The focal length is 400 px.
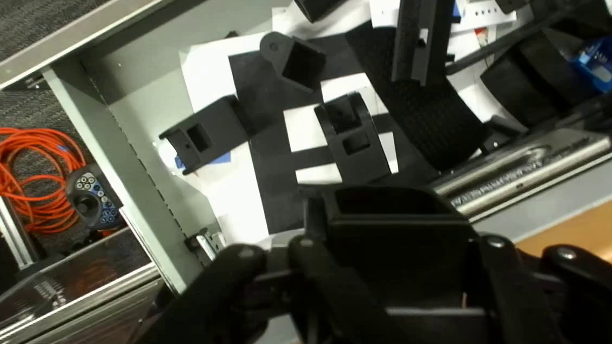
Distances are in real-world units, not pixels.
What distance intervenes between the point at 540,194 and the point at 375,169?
0.477ft

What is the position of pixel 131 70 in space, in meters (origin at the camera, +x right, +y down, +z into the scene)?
(-0.171, -0.099, 0.387)

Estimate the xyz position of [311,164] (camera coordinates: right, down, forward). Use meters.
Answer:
(0.006, -0.008, 0.408)

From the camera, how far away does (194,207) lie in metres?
0.419

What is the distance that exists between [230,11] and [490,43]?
25.0cm

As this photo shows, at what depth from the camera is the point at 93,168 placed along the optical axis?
41.39 inches

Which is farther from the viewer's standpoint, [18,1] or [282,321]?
[18,1]

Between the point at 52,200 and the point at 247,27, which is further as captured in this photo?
the point at 52,200

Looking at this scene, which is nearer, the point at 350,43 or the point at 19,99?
the point at 350,43

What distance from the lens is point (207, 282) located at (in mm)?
105

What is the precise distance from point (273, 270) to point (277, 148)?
289 millimetres

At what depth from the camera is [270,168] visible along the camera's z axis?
1.340ft

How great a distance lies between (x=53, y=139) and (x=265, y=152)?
0.961 metres

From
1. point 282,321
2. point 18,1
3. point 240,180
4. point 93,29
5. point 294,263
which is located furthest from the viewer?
point 18,1

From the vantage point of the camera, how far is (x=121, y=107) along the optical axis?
1.300 feet

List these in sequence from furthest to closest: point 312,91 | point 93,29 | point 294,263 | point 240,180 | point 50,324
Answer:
point 50,324 → point 240,180 → point 312,91 → point 93,29 → point 294,263

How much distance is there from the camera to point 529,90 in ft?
1.260

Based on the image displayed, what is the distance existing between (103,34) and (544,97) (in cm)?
40.3

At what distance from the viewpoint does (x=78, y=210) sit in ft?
3.480

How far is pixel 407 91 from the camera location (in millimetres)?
391

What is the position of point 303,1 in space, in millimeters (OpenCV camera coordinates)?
(-2, -147, 339)

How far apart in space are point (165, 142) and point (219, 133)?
8.2 cm

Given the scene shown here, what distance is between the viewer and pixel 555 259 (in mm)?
119
